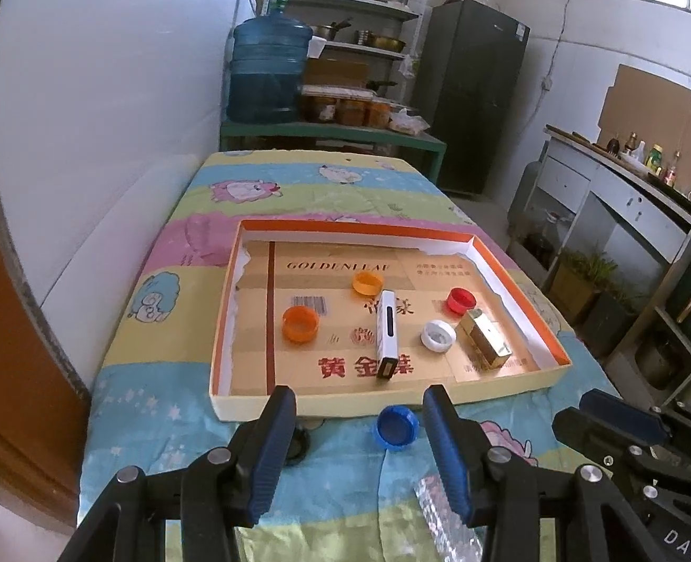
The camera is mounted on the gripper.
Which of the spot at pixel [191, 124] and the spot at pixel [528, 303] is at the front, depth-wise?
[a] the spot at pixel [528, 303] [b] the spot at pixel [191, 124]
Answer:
[a] the spot at pixel [528, 303]
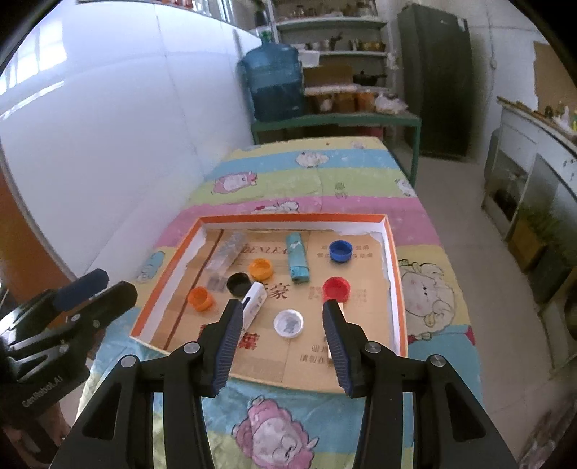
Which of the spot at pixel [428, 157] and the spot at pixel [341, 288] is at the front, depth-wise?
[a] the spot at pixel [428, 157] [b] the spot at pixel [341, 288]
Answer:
[b] the spot at pixel [341, 288]
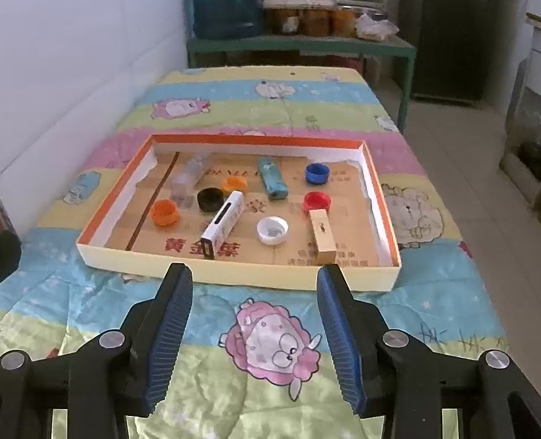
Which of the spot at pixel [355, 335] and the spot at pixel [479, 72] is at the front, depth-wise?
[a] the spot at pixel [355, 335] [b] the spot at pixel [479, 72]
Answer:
[a] the spot at pixel [355, 335]
